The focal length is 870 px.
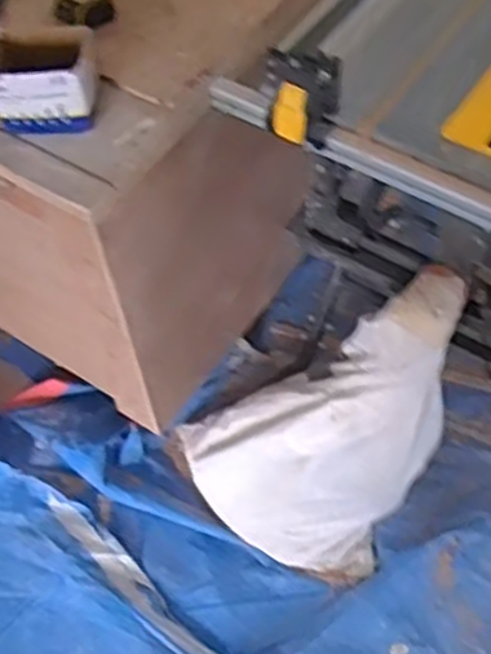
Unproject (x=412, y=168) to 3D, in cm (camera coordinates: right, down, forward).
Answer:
(19.4, -18.4, 101.7)

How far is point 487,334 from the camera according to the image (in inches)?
46.40

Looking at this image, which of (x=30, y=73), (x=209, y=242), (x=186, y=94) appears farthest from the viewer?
(x=209, y=242)

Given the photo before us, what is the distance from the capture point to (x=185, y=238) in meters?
1.38

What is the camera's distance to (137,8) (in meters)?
1.33

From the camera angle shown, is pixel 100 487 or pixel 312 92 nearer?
pixel 312 92

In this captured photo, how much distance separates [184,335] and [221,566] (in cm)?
43.7

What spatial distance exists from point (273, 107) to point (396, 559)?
907 mm

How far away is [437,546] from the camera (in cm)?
160.6

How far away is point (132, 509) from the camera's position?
168.9 cm

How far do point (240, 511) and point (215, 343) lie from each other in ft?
1.09

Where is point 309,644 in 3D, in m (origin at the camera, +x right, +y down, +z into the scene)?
(0.111, 0.549, 1.517)

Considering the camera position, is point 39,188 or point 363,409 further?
point 363,409

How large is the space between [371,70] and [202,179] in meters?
0.37

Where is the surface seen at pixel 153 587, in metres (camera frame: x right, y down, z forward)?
(-0.172, 0.484, 1.626)

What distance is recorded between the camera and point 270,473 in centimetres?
146.9

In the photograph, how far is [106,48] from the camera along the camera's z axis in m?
1.31

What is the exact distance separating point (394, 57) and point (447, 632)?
0.99 m

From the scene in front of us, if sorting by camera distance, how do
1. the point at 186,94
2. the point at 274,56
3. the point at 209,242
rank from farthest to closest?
1. the point at 209,242
2. the point at 186,94
3. the point at 274,56

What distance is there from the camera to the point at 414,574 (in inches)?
62.20

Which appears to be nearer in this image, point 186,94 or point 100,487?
point 186,94

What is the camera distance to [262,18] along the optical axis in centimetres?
129.4

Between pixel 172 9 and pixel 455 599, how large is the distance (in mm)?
1105
